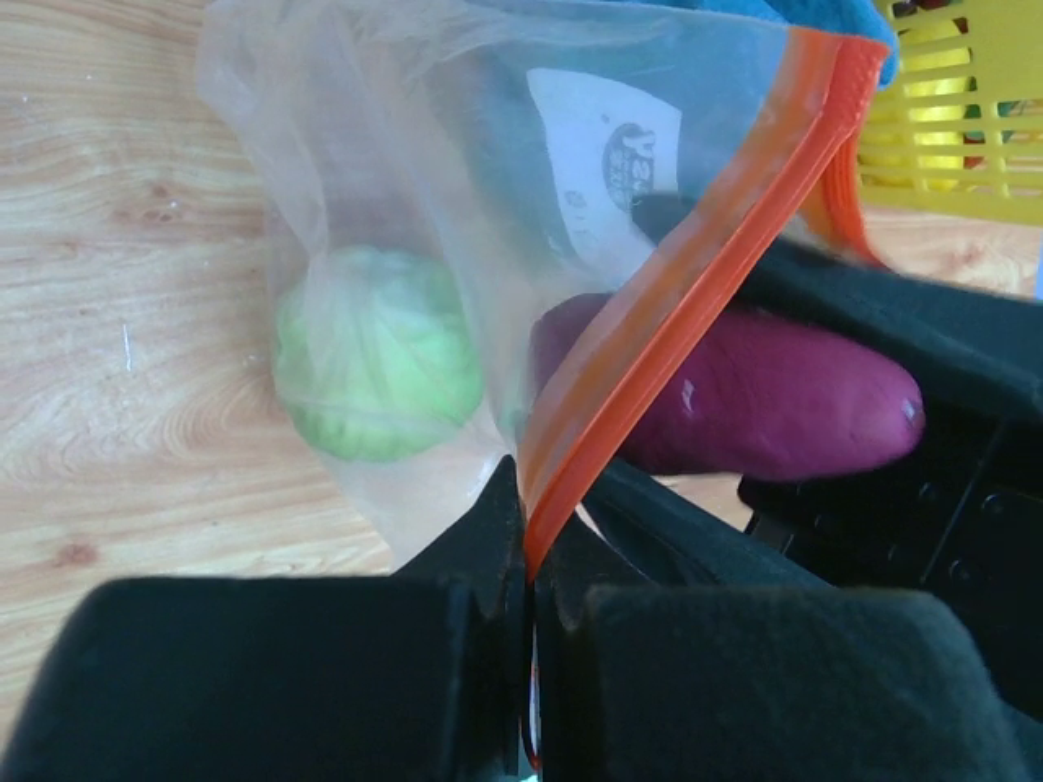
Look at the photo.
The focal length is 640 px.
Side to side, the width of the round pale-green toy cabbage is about 4 in.
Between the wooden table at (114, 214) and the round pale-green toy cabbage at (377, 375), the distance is 5 in.
